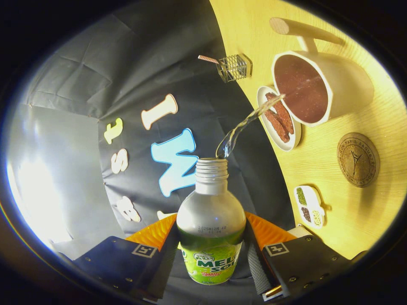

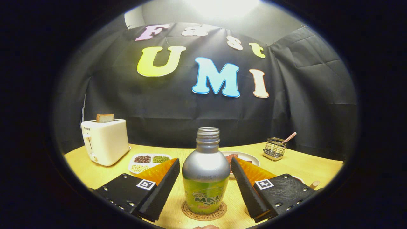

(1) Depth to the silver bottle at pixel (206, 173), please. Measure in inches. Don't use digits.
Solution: four inches
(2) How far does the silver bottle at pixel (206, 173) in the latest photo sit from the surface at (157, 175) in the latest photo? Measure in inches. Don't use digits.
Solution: two inches
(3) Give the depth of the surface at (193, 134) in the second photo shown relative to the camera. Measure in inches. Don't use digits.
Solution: twenty-three inches
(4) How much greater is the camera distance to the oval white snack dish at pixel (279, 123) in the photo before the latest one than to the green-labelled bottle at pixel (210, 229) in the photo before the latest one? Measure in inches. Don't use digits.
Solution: nine inches
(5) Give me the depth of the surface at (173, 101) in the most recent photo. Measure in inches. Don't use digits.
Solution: twenty-one inches
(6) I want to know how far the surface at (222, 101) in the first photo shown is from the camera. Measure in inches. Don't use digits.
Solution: twenty-seven inches
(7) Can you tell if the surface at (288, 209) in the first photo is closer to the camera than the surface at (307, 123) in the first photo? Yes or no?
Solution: no
